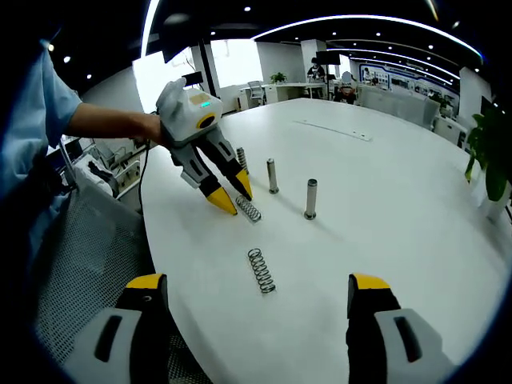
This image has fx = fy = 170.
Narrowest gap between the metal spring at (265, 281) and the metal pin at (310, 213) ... 78 millimeters
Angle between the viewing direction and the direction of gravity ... 52 degrees
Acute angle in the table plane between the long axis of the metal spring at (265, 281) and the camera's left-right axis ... 72 degrees
